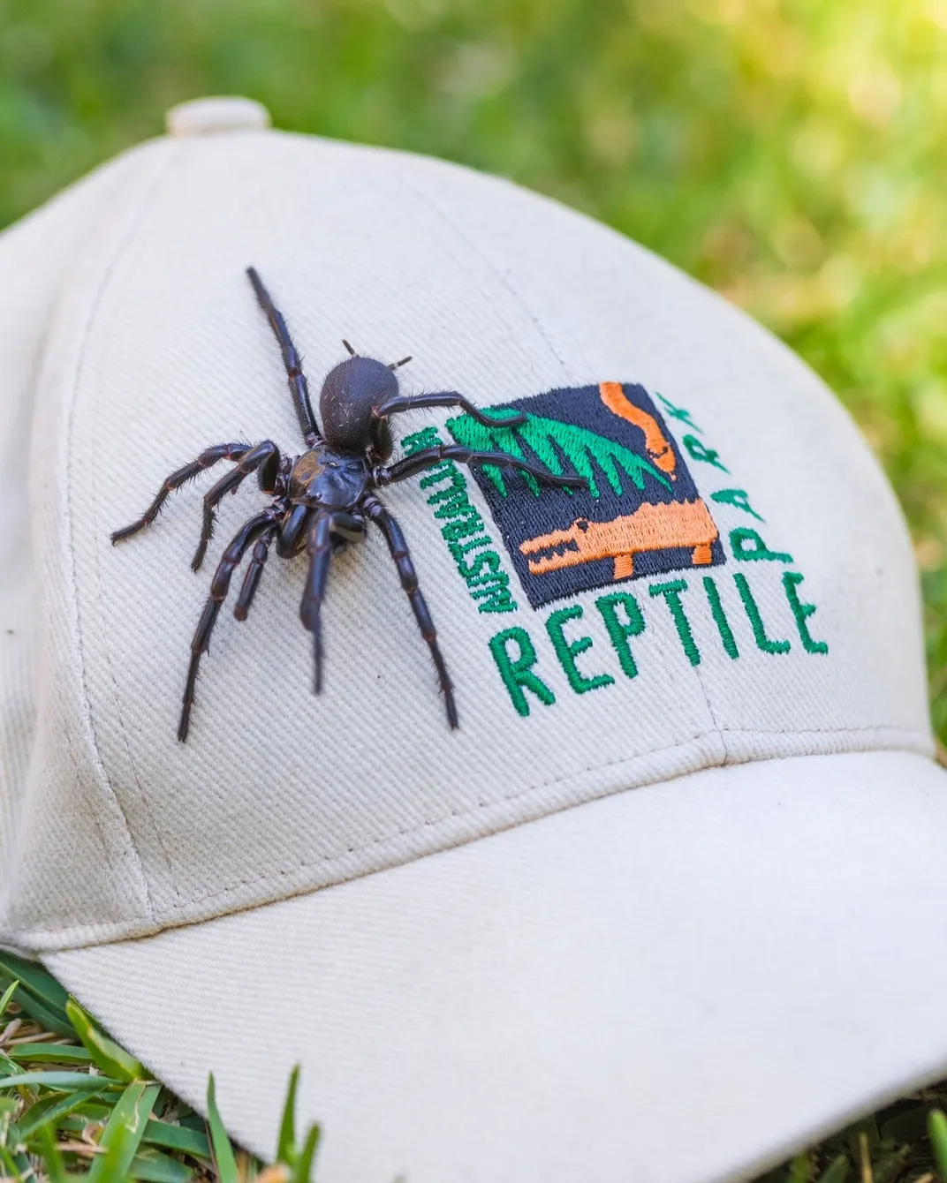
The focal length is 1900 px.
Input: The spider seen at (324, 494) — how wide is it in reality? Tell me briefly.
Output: Maybe 0.078 m.
